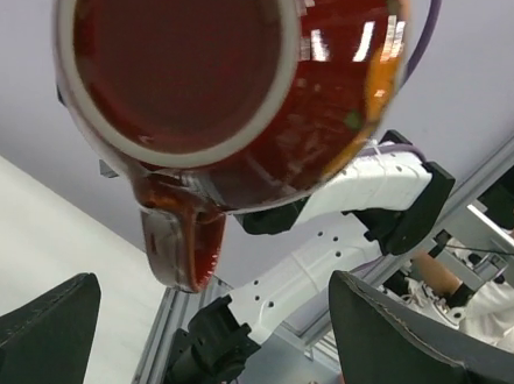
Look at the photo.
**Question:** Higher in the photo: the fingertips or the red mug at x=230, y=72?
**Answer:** the red mug at x=230, y=72

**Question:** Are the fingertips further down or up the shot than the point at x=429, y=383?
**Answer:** up

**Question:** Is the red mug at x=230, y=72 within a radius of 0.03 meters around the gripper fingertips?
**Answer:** no

